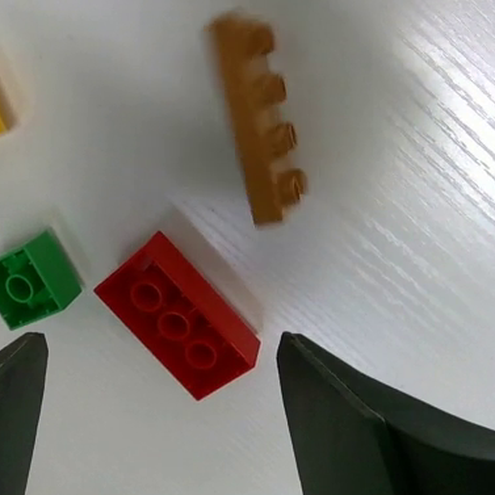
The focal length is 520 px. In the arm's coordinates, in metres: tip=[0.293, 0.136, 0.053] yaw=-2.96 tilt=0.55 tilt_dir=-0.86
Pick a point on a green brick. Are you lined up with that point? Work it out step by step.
Green brick: at (32, 282)
Going straight down, the gripper lands at: (213, 259)
Offset right in the image ~ -0.073 m
Offset up in the image ~ -0.011 m
Image right, in the arm's axes = (cos(yaw), sin(yaw)) = (cos(-2.96), sin(-2.96)) = (-0.984, -0.181)
Image up, in the arm's axes = (-sin(yaw), cos(yaw)) = (0.181, -0.984)
Move = offset right * image right + offset up * image up = -0.073 * (-0.984, -0.181) + (-0.011) * (0.181, -0.984) = (0.070, 0.024) m
New position = tip + move = (0.293, 0.136) + (0.070, 0.024) = (0.363, 0.160) m
Distance to move = sqrt(0.070**2 + 0.024**2) = 0.074 m
Lined up (within 0.02 m)? 0.074 >= 0.02, so no
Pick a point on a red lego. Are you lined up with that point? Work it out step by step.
Red lego: at (156, 292)
Going straight down, the gripper lands at: (213, 259)
Offset right in the image ~ -0.020 m
Offset up in the image ~ -0.012 m
Image right, in the arm's axes = (cos(yaw), sin(yaw)) = (cos(-2.96), sin(-2.96)) = (-0.984, -0.181)
Image up, in the arm's axes = (-sin(yaw), cos(yaw)) = (0.181, -0.984)
Move = offset right * image right + offset up * image up = -0.020 * (-0.984, -0.181) + (-0.012) * (0.181, -0.984) = (0.018, 0.015) m
New position = tip + move = (0.293, 0.136) + (0.018, 0.015) = (0.311, 0.151) m
Distance to move = sqrt(0.018**2 + 0.015**2) = 0.023 m
Lined up (within 0.02 m)? 0.023 >= 0.02, so no
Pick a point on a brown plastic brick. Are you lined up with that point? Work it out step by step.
Brown plastic brick: at (244, 40)
Going straight down, the gripper lands at: (213, 259)
Offset right in the image ~ 0.011 m
Offset up in the image ~ 0.081 m
Image right, in the arm's axes = (cos(yaw), sin(yaw)) = (cos(-2.96), sin(-2.96)) = (-0.984, -0.181)
Image up, in the arm's axes = (-sin(yaw), cos(yaw)) = (0.181, -0.984)
Move = offset right * image right + offset up * image up = 0.011 * (-0.984, -0.181) + 0.081 * (0.181, -0.984) = (0.004, -0.082) m
New position = tip + move = (0.293, 0.136) + (0.004, -0.082) = (0.297, 0.054) m
Distance to move = sqrt(0.004**2 + (-0.082)**2) = 0.082 m
Lined up (within 0.02 m)? 0.082 >= 0.02, so no
